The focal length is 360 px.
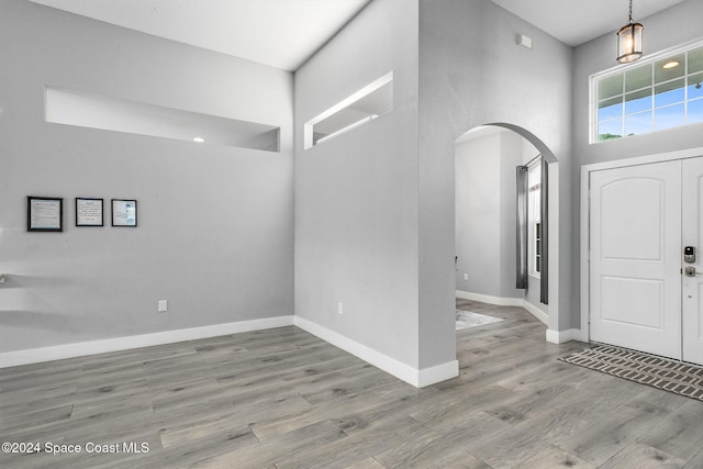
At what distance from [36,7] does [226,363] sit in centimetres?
403

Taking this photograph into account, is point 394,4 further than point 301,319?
No

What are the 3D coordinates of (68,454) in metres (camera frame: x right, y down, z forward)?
(-1.64, 1.27, 2.11)

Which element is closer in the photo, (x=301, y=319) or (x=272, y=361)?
(x=272, y=361)

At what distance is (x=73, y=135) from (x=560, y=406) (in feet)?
16.8

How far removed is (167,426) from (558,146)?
4.67 metres

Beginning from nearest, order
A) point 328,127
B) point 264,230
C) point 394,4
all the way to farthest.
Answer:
1. point 394,4
2. point 264,230
3. point 328,127

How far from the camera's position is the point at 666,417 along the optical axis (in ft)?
8.16

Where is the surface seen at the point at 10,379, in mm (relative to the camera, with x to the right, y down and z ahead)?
(-2996, 1274, 3188)

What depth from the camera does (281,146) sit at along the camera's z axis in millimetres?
5082

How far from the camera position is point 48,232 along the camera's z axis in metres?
3.67

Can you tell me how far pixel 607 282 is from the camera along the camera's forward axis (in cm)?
407

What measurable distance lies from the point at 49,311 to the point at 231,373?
2044 millimetres

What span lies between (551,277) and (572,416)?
6.99 ft

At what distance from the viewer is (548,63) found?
412cm

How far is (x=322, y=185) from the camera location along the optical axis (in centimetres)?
448

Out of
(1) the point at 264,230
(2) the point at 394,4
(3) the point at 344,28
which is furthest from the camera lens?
(1) the point at 264,230

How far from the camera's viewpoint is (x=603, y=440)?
222cm

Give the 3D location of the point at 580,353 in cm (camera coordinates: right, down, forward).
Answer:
(244, 126, 387)

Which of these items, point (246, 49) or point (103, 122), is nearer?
point (246, 49)

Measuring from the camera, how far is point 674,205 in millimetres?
3562

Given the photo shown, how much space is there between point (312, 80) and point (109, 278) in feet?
11.0

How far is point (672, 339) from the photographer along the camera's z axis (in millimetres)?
3602
